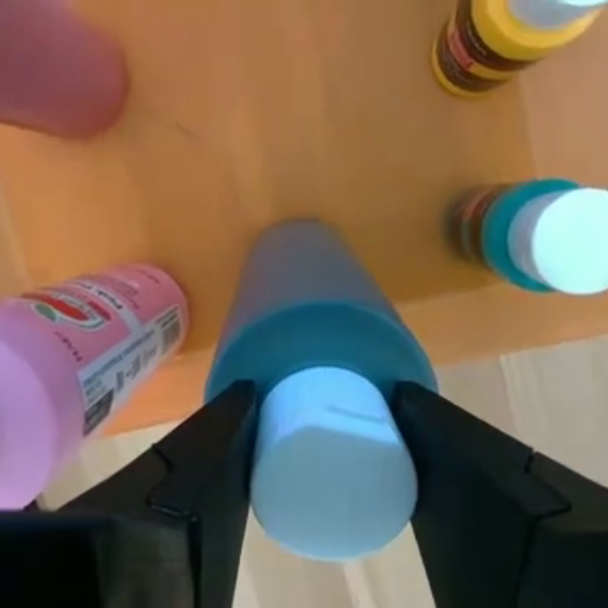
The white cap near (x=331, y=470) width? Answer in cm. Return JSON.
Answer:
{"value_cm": 2.4}
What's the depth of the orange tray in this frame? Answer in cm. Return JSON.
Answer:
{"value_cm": 23.4}
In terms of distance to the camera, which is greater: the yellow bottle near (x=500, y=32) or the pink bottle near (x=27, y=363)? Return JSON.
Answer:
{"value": "yellow bottle"}
